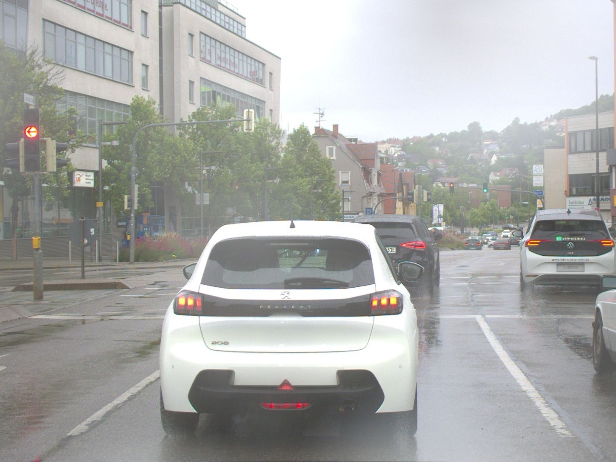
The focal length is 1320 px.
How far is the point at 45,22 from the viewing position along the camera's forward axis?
69.1 m

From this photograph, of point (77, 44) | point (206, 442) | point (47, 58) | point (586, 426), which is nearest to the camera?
point (206, 442)

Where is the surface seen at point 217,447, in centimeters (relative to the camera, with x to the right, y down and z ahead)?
(-54, 129, 792)

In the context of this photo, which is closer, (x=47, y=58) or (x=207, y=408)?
(x=207, y=408)

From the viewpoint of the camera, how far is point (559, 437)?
28.9ft

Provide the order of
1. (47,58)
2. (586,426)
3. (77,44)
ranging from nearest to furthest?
(586,426) < (47,58) < (77,44)

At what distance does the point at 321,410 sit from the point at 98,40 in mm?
71617

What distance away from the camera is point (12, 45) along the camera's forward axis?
58396 mm

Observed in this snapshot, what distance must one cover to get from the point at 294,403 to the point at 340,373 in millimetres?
331

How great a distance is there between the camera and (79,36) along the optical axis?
74.2m

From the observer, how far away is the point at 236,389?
7.92 meters

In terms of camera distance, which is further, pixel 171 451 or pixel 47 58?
pixel 47 58

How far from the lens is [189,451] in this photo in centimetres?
808

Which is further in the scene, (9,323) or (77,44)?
(77,44)

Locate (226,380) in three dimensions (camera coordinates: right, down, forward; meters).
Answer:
(-0.49, 0.90, 7.93)

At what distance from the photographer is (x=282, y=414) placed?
7907mm

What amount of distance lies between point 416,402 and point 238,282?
132 cm

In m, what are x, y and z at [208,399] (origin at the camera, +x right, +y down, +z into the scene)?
(-0.61, 1.02, 8.00)

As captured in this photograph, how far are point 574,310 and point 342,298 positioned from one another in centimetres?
1560

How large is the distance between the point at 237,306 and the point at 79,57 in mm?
68139

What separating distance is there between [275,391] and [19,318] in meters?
11.0

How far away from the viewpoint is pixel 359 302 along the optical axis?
317 inches

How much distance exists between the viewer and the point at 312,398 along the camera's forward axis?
25.9 ft
